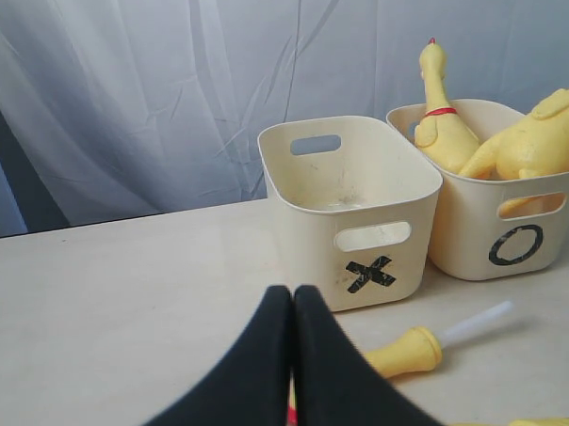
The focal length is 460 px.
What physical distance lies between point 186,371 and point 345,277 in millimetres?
186

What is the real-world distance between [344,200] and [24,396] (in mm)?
465

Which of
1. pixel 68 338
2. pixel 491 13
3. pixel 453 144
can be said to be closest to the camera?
pixel 68 338

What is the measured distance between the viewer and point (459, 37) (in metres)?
0.804

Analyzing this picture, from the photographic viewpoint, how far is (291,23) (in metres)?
0.752

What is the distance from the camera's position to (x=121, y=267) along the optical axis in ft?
2.040

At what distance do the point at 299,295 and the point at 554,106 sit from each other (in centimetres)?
49.2

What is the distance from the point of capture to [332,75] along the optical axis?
2.662ft

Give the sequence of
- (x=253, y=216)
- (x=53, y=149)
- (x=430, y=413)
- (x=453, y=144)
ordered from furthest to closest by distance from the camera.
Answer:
(x=53, y=149) > (x=253, y=216) > (x=453, y=144) > (x=430, y=413)

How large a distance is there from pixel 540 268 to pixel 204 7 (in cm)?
60.5

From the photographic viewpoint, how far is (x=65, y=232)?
70.0cm

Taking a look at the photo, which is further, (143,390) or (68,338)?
(68,338)

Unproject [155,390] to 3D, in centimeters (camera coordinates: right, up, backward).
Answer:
(-12.3, -17.1, -45.8)

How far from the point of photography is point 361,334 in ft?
1.636

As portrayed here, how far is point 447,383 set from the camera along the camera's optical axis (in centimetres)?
44.4

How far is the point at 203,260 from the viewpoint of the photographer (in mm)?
624

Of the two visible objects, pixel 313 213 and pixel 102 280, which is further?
pixel 102 280

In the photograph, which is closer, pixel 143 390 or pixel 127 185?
pixel 143 390

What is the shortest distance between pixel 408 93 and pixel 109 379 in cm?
67.5

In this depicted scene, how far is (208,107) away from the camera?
2.681 feet

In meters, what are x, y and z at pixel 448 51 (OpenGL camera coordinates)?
(0.293, 0.289, -0.817)

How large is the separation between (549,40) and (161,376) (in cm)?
84.2

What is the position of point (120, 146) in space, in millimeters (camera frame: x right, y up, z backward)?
(-307, 125, -867)
